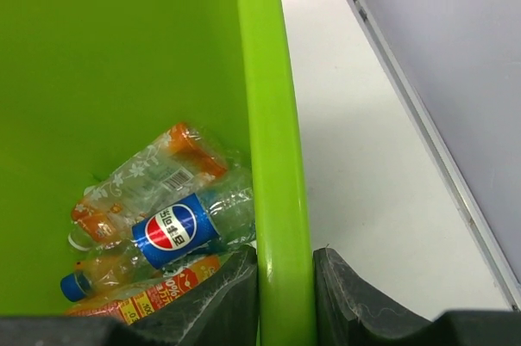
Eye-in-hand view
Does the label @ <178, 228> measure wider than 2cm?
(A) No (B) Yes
B
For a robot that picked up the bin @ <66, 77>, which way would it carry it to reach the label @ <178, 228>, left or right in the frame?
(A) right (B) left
A
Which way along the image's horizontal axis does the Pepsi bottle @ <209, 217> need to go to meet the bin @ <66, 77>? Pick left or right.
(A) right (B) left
B
